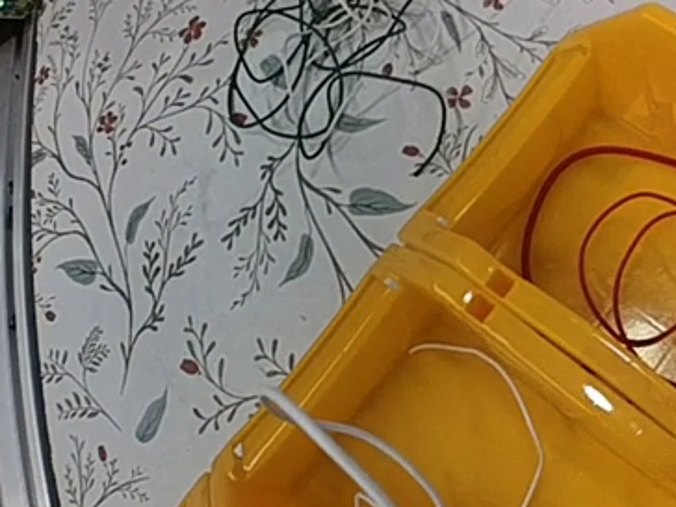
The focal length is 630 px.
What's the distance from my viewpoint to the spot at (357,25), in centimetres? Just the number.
32.8
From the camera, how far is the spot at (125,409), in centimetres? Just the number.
30.7
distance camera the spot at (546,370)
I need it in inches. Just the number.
6.7
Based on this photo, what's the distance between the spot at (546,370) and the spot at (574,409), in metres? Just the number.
0.015
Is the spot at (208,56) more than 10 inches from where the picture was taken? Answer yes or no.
yes
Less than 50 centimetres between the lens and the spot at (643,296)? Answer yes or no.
yes
